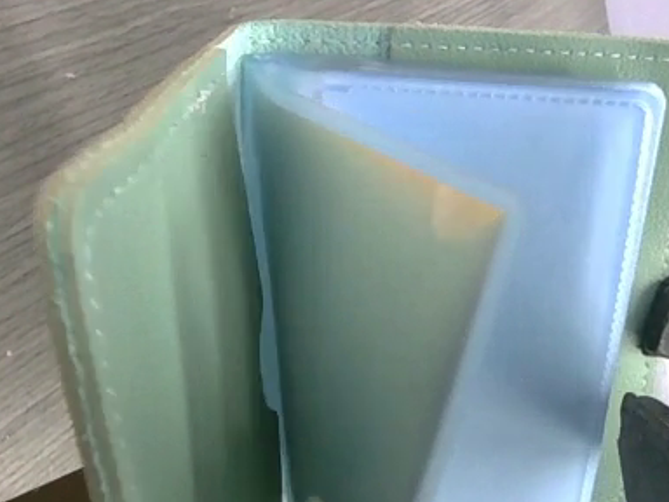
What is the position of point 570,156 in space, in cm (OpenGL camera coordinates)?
(3.8, 1.5, -11.8)

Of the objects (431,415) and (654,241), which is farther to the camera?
(654,241)

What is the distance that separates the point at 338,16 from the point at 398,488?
26.8cm

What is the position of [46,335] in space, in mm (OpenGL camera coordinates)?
(-76, -23, -213)

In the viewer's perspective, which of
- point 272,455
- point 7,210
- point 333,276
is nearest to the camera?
point 333,276

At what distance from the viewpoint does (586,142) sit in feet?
0.383

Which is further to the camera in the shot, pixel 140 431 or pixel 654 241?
pixel 654 241

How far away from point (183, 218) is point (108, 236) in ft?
0.052

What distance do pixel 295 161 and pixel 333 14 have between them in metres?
0.247

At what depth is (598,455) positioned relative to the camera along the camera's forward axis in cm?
14.0

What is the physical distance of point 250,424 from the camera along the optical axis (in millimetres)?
108

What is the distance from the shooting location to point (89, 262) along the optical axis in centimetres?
6.8

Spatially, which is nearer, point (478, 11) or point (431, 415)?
point (431, 415)

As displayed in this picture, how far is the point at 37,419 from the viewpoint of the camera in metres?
0.209

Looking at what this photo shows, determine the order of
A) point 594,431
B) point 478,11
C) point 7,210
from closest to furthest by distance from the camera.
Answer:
point 594,431 < point 7,210 < point 478,11

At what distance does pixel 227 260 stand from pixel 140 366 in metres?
0.024

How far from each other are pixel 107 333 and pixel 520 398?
0.086 metres

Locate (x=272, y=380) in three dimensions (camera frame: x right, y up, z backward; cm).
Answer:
(-0.9, -1.9, -11.3)

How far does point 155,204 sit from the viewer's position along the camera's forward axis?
3.11 inches

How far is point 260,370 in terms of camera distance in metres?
0.111

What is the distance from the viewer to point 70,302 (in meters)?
0.069

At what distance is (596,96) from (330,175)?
0.167 feet

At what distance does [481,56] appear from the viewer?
0.398ft
